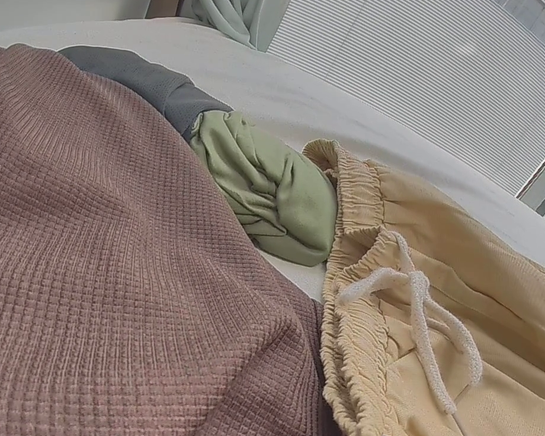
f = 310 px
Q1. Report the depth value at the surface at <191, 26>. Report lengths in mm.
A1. 836 millimeters

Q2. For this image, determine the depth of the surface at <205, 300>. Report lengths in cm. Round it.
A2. 10 centimeters

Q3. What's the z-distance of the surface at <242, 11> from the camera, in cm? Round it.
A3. 94 centimeters

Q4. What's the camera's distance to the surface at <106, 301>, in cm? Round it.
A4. 8 centimeters

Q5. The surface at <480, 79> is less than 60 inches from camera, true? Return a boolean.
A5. true

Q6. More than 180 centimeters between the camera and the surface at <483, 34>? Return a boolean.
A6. false

